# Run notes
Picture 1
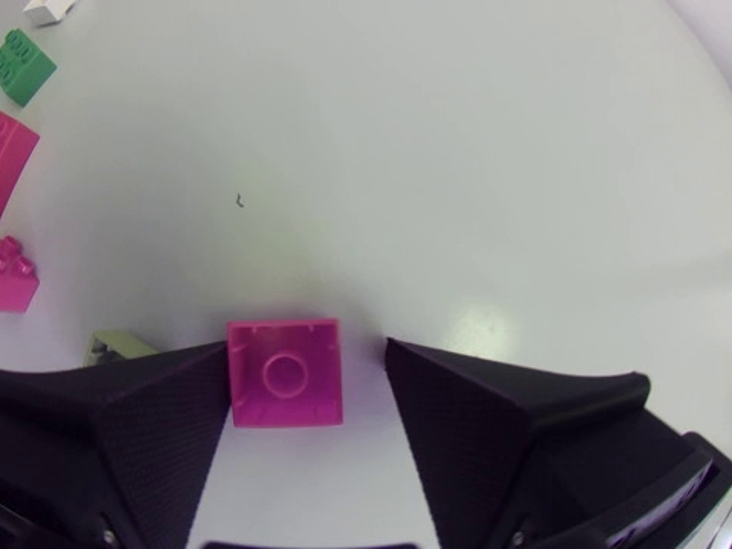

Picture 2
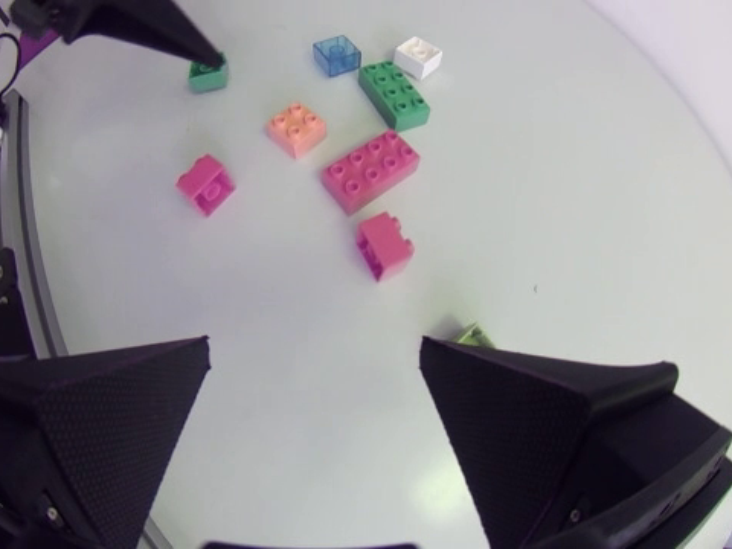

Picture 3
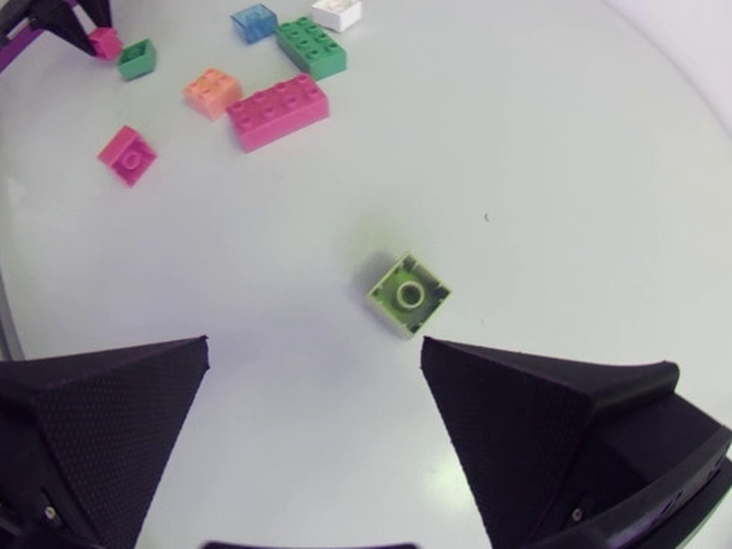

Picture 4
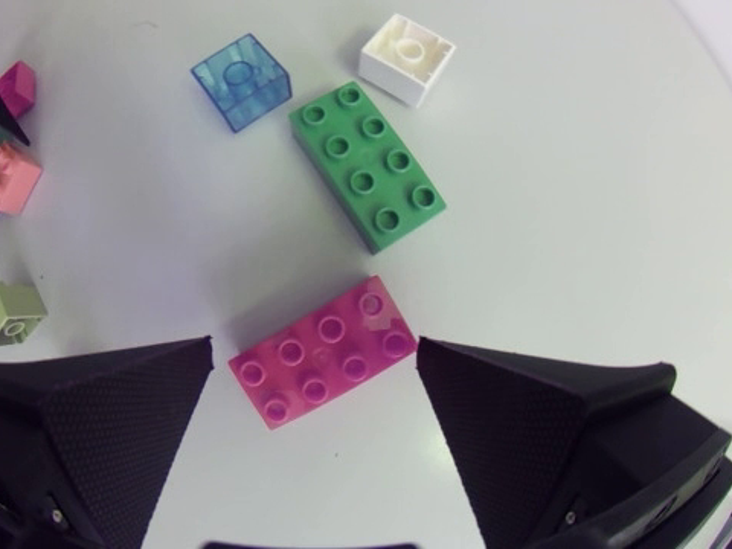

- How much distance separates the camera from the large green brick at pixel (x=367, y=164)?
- 123 millimeters
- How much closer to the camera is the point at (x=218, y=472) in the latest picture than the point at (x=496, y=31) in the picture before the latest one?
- 136 millimeters
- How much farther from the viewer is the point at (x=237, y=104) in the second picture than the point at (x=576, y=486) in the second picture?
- 209 millimeters
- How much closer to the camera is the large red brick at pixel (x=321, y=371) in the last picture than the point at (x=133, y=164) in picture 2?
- 114 millimeters
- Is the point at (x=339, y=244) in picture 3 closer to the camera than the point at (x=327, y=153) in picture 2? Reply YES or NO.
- YES
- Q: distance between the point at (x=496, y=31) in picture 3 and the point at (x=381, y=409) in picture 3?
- 345 millimeters
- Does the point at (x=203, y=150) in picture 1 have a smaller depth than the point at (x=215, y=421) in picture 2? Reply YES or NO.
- YES
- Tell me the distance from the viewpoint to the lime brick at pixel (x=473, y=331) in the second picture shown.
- 200 millimeters
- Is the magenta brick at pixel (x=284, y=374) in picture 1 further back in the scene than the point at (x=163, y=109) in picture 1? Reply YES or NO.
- NO
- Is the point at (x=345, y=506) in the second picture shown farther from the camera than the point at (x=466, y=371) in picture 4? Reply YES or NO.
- YES
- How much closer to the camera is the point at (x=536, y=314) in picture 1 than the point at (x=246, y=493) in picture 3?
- 27 millimeters
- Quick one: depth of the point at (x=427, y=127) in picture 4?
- 146 millimeters
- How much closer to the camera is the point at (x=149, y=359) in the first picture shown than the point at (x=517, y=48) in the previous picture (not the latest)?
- 193 millimeters
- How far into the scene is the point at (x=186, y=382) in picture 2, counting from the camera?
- 91 millimeters
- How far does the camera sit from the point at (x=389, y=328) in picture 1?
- 120 millimeters
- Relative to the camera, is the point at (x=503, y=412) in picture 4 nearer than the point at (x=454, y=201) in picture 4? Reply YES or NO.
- YES
